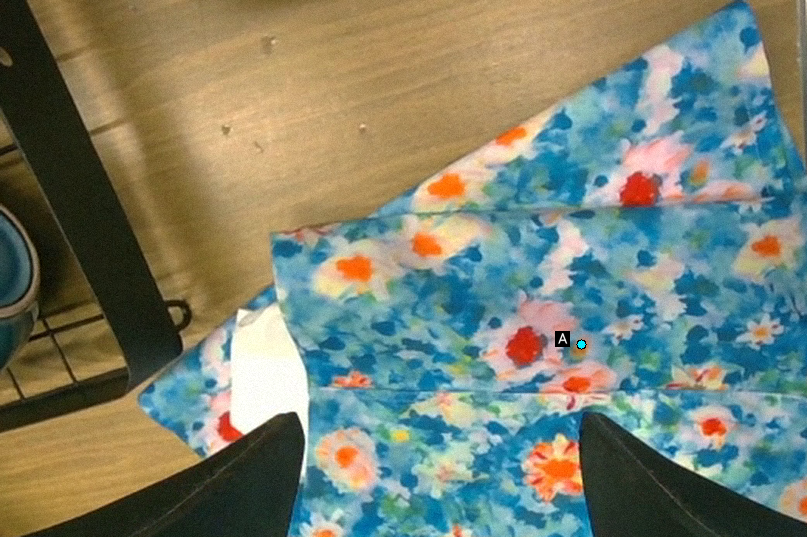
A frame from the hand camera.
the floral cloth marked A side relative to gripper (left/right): right
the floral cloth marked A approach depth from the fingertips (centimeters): 12.4
